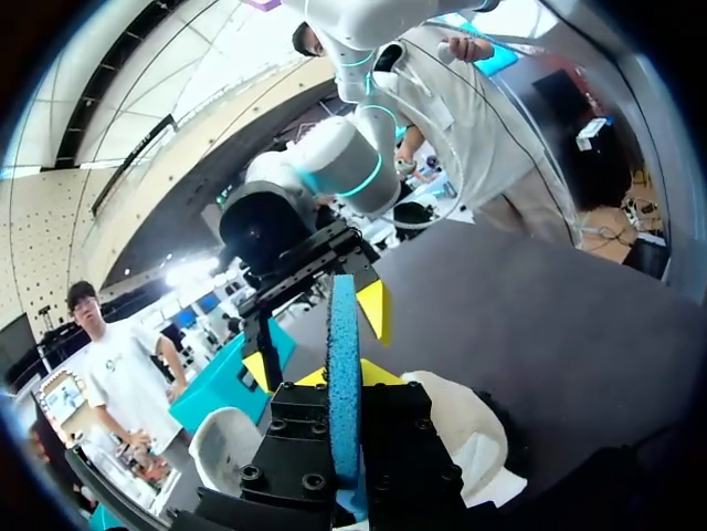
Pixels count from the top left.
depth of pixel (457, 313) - 316 millimetres.
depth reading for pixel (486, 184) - 611 millimetres.
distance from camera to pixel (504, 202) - 620 millimetres.
